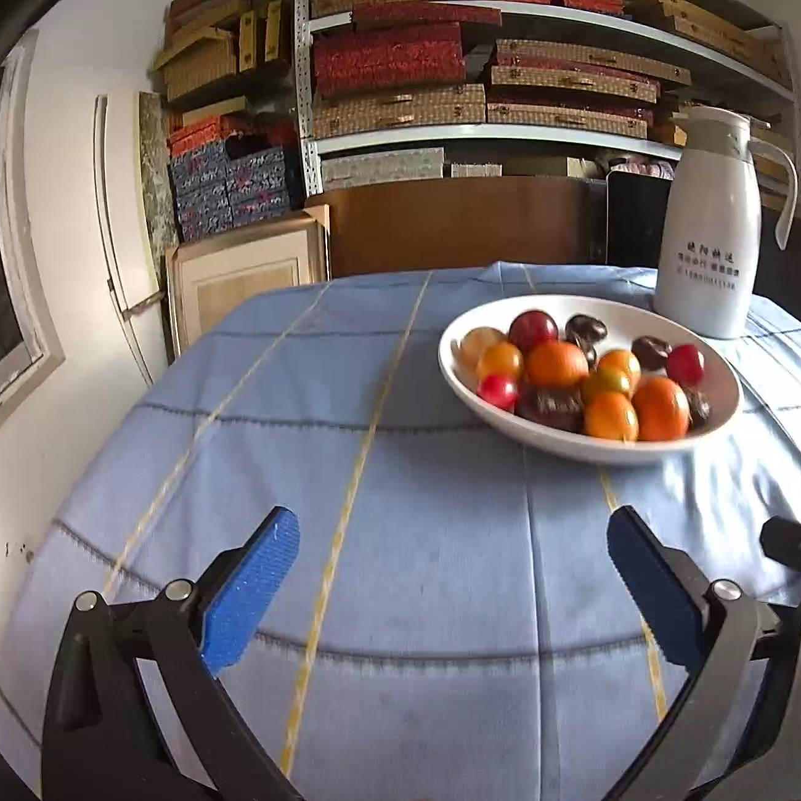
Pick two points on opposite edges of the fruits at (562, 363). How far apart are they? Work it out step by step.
Actual size ≈ 4.7 cm
Edge pixels: (525, 363), (588, 363)
Size in pixels = 588 − 525 = 63 px
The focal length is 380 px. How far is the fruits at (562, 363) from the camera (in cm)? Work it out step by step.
Depth = focal length × actual size ÷ size in pixels = 380 × 4.7 ÷ 63 = 28.3 cm
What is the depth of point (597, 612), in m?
0.154
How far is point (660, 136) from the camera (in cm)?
88.9
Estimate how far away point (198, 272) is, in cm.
104.3
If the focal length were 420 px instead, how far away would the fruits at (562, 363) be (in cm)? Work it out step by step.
Depth = focal length × actual size ÷ size in pixels = 420 × 4.7 ÷ 63 = 31.3 cm
